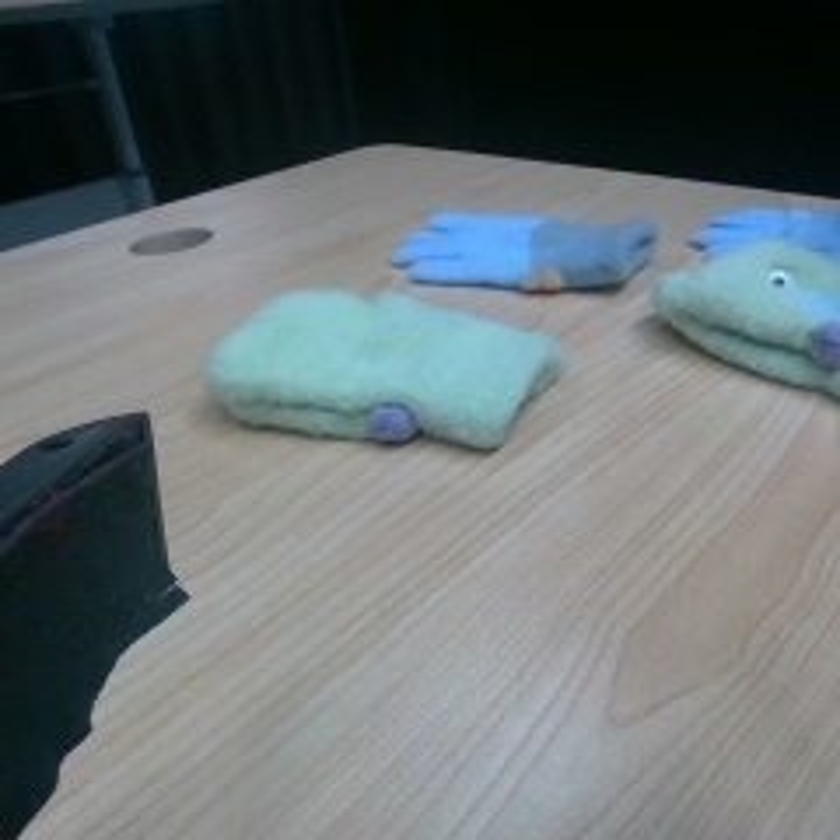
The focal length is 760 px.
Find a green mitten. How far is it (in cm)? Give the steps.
Position in the image: (379, 365)
Edges: (216, 350), (550, 383)
Span in pixels = √((550 - 216)² + (383 - 350)²) = 336 px
Actual span ≈ 11.6 cm
Distance = focal length × actual span / span in pixels = 760 × 11.6 / 336 = 26.2 cm
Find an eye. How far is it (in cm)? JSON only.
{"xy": [782, 281], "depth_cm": 28.2}
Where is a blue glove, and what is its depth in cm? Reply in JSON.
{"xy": [526, 250], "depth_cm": 36.7}
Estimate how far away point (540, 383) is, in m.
0.264
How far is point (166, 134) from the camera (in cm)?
168.5
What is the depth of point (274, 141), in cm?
180.8
